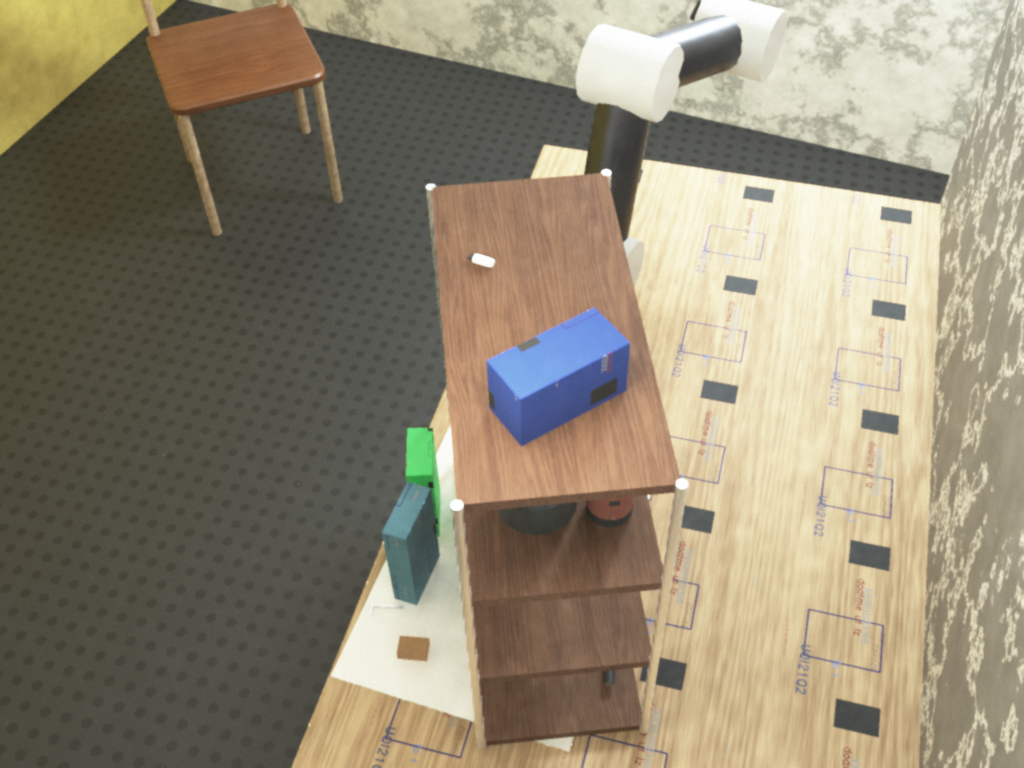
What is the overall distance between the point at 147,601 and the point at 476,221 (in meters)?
1.65

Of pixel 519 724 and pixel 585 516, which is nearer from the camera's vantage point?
pixel 585 516

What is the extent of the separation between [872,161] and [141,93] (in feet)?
8.05

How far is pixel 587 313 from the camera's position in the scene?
1.13 m

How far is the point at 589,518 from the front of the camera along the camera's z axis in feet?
4.17

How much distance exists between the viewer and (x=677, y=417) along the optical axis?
1.85 m

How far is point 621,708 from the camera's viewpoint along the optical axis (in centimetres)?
150.6

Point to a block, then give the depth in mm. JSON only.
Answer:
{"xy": [413, 648], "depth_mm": 1566}

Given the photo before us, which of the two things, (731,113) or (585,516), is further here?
(731,113)

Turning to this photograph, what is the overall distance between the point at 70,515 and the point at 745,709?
73.40 inches

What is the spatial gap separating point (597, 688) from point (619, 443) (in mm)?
542

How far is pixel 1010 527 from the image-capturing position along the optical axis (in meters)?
1.25

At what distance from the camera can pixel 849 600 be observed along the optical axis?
5.323ft

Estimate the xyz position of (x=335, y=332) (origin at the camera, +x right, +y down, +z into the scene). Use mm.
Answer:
(-489, -143, 3139)

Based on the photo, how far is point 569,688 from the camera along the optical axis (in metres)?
1.53

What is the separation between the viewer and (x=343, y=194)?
3.53m

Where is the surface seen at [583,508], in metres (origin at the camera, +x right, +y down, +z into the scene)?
(0.081, 0.141, 1.281)

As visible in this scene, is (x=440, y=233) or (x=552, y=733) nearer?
(x=440, y=233)
